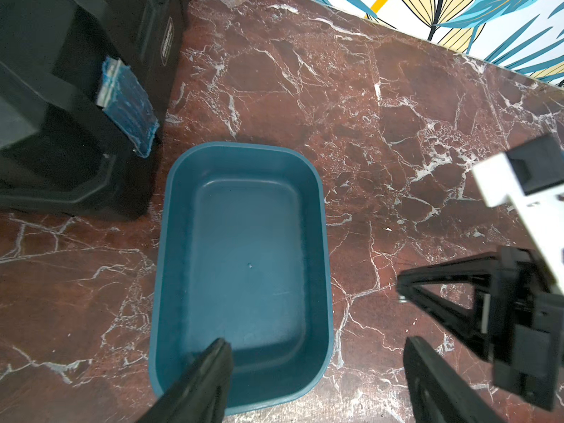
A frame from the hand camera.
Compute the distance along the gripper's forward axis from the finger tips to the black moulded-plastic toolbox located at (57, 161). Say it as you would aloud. nine centimetres
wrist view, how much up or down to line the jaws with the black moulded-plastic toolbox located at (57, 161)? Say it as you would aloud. five centimetres up
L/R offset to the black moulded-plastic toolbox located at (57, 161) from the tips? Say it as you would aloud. seventeen centimetres to the left
